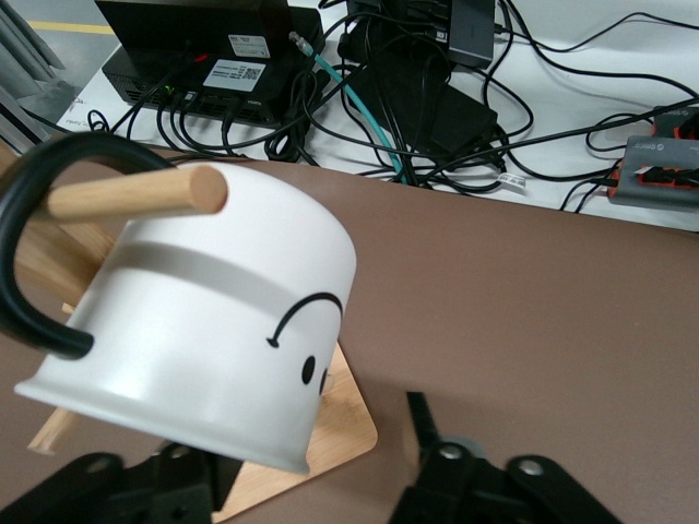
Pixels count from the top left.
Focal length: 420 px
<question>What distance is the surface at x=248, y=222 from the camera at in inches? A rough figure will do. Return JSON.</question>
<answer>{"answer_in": 5}</answer>
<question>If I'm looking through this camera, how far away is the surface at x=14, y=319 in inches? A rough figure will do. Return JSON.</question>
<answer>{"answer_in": 4}</answer>
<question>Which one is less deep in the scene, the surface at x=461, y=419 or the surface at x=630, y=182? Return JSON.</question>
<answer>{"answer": "surface at x=461, y=419"}</answer>
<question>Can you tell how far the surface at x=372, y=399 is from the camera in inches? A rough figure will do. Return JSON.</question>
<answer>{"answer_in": 15}</answer>
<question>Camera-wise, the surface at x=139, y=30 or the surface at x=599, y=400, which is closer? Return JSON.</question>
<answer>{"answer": "surface at x=599, y=400"}</answer>
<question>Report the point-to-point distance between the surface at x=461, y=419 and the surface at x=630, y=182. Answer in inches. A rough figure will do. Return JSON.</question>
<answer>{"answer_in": 12}</answer>
